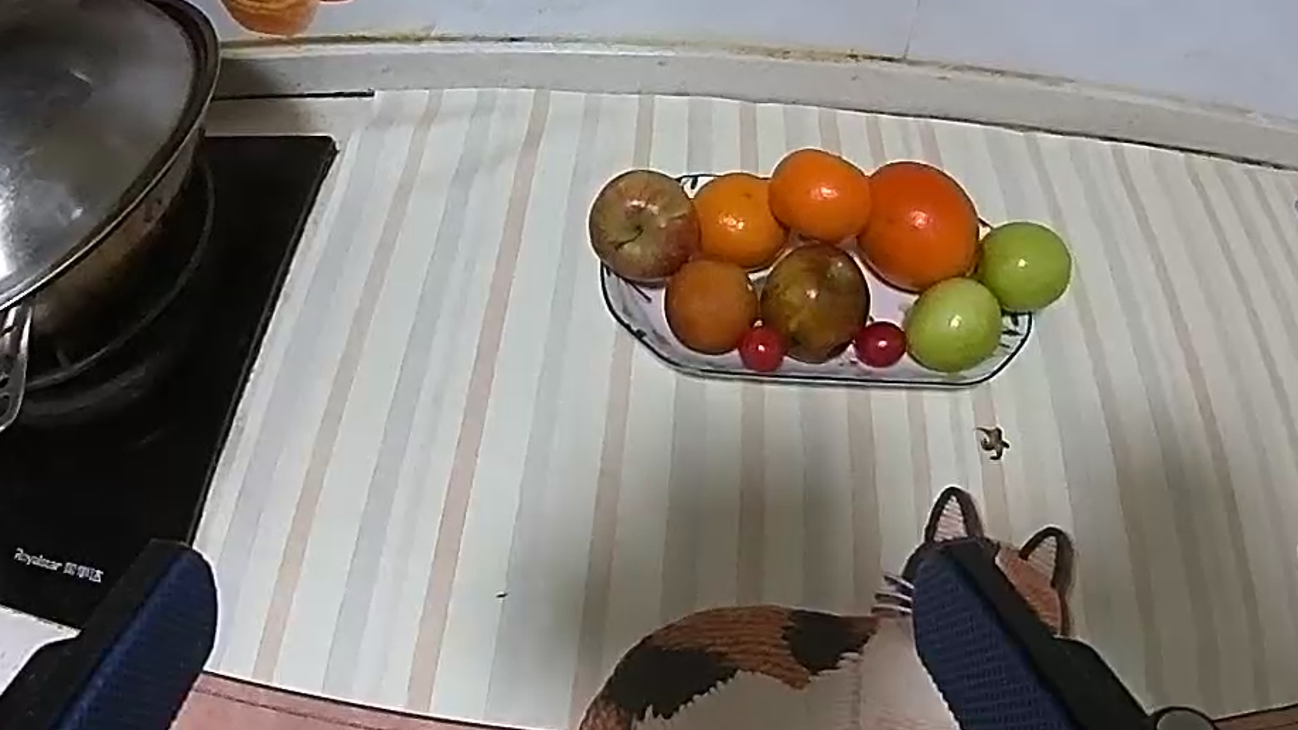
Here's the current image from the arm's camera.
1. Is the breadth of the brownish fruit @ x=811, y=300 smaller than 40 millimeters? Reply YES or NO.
NO
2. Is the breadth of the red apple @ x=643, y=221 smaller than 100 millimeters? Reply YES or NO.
YES
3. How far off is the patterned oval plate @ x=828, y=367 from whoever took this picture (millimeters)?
491 millimeters
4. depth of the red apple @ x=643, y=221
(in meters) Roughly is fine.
0.49 meters
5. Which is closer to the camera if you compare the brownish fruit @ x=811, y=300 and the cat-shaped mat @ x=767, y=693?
The cat-shaped mat
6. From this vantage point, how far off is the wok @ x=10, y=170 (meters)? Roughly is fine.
0.39 meters
